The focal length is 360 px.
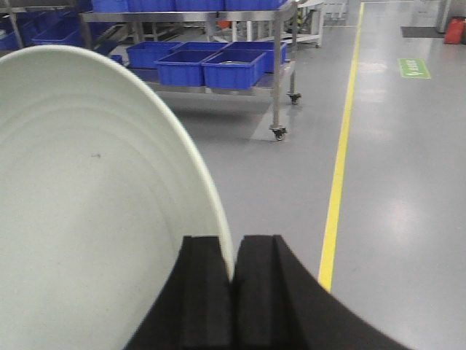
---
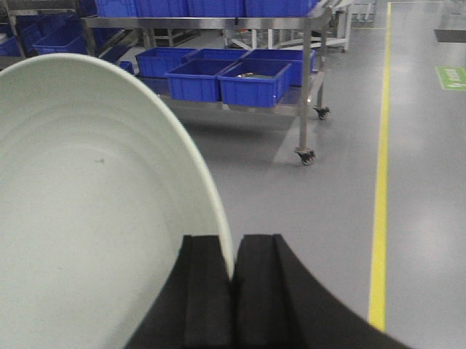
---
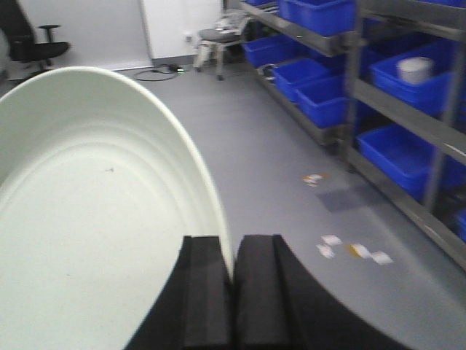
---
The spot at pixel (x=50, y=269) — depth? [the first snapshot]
about 17.8 centimetres
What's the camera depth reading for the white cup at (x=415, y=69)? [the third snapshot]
about 153.1 centimetres
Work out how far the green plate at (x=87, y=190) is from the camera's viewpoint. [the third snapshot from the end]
about 17.1 centimetres
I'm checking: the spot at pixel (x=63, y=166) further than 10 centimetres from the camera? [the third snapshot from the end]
yes
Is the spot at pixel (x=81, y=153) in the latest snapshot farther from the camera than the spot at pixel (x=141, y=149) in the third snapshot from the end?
yes
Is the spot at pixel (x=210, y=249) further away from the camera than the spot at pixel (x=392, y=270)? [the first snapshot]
no
